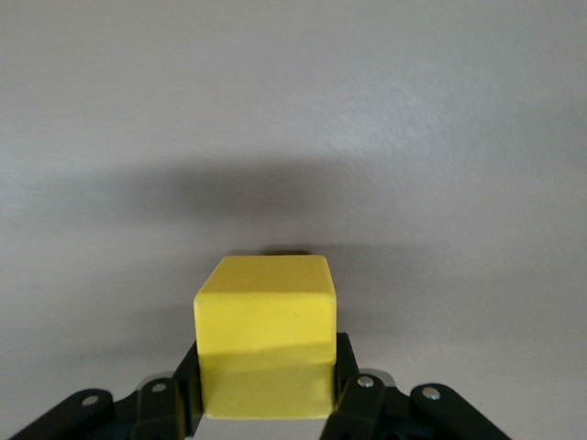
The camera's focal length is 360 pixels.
I want to know how far the block is from the camera. (in millimetres) A rough figure will do. Digits only.
125
How wide do my fingers need to spread to hold the block? (in millimetres) A rough figure will do. Digits only.
50
